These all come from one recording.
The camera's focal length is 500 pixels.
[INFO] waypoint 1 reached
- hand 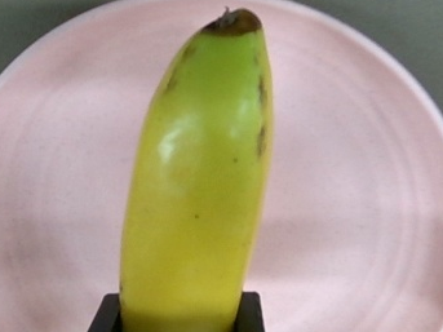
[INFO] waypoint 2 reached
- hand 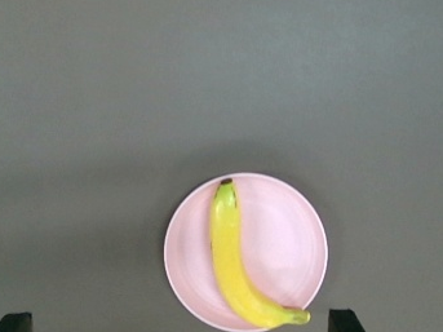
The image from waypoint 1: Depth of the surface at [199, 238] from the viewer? Approximately 5.0 inches.
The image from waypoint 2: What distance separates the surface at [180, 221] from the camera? Approximately 24.0 inches.
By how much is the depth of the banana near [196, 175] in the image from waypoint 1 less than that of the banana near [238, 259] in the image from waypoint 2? 18.9 inches.
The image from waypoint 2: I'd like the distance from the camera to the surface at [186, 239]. Approximately 24.4 inches.
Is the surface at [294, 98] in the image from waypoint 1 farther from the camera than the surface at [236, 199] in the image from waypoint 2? No.
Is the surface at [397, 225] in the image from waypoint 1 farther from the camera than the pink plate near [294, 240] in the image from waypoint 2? No.
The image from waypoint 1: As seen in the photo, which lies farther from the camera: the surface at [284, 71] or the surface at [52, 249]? The surface at [52, 249].
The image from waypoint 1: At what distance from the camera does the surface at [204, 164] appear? Approximately 4.8 inches.
